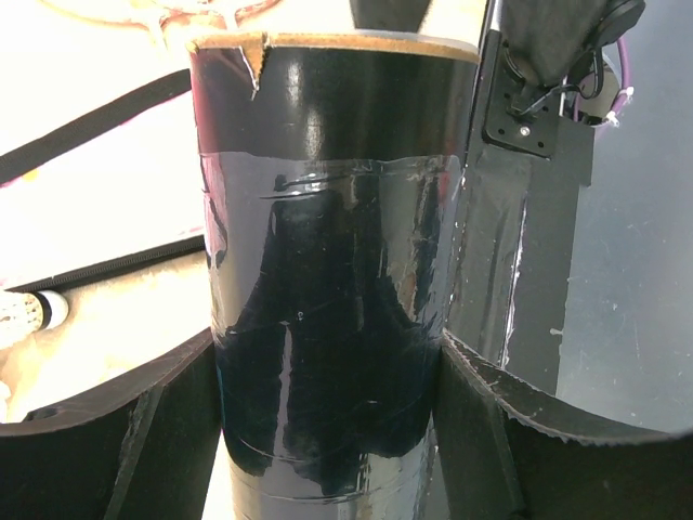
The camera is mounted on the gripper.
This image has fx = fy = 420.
Estimate depth: point (195, 241). In centimetres, please. Reply in plain English.
=> Its depth is about 30.2 centimetres.
Which is nearer to the camera, would you say: point (417, 63) or point (188, 200)? Reply in plain English.
=> Point (417, 63) is closer to the camera.
Is point (147, 254) nearer to the camera than point (352, 433), or the other way round? Reply in plain English.
=> Point (352, 433) is closer to the camera.
Depth reading at point (397, 473)? In centimetres, please. Reply in plain English.
=> Point (397, 473) sits about 11.2 centimetres away.
what is distance of point (496, 310) to the camera
In centimetres, please. Reply in plain English.
=> Roughly 35.1 centimetres from the viewpoint.
